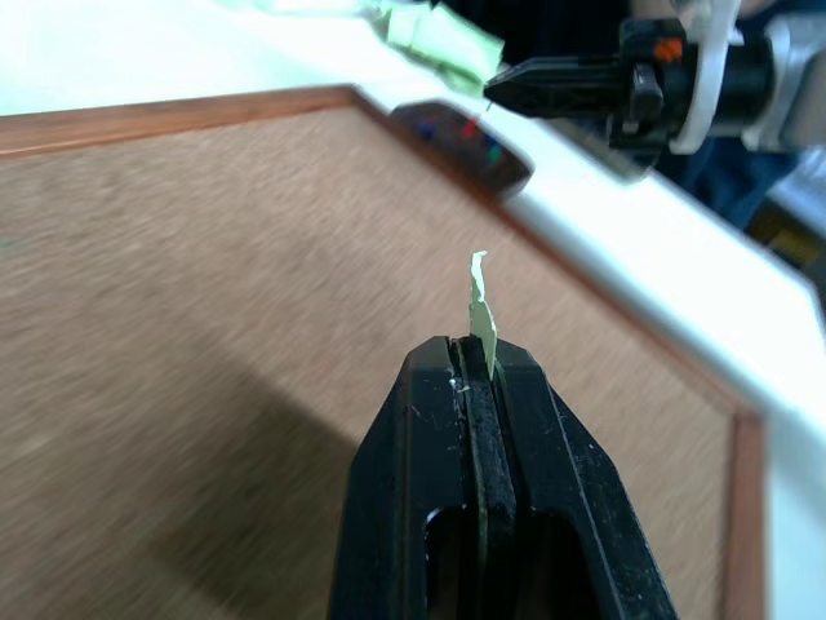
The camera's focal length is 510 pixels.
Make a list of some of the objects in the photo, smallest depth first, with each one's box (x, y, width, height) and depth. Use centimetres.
- cork board: [0, 107, 733, 512]; 15.0 cm
- blue pushpin: [417, 124, 19, 17]; 31.7 cm
- red pushpin: [461, 118, 17, 22]; 36.3 cm
- light green cloth: [385, 3, 118, 93]; 46.7 cm

